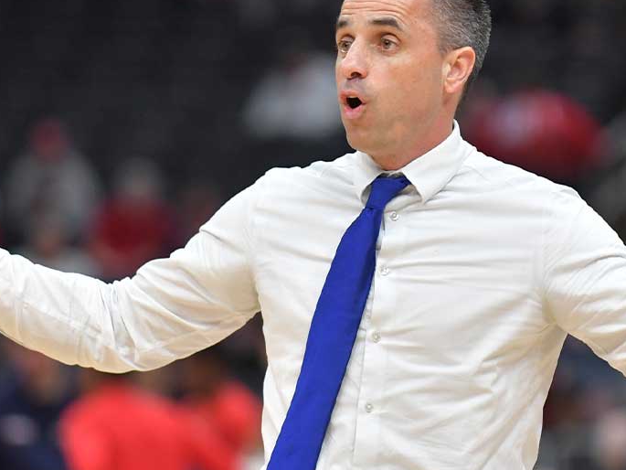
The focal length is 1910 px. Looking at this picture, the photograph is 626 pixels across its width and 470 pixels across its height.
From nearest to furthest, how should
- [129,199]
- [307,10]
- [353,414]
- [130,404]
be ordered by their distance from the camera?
1. [353,414]
2. [130,404]
3. [129,199]
4. [307,10]

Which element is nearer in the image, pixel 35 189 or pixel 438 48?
pixel 438 48

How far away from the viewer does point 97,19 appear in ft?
65.2

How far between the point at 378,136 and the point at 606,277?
56cm

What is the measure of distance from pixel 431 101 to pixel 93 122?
1446cm

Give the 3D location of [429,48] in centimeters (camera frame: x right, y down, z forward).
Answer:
(24, -39, 399)

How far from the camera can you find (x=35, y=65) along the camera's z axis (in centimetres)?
1923

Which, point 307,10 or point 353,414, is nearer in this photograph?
point 353,414

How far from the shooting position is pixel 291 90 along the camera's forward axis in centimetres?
1788

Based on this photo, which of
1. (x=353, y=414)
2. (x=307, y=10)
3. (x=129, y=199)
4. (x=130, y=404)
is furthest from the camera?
(x=307, y=10)

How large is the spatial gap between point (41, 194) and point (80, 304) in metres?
12.9

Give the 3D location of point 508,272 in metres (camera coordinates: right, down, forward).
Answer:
(0.40, 0.08, 3.90)

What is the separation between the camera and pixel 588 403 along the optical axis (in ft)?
43.7

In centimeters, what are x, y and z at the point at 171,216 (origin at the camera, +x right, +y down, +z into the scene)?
(-123, -16, 1655)

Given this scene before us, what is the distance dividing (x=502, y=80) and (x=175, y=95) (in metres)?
3.23

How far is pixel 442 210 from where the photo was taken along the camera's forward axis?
4004mm

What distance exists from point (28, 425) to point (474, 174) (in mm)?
5981

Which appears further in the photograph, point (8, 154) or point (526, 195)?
point (8, 154)

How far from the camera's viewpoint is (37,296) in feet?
13.2

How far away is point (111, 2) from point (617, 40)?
5.46 metres

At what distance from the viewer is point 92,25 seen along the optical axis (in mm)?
19785

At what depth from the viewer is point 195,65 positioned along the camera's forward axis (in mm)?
18877

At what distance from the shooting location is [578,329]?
12.7ft
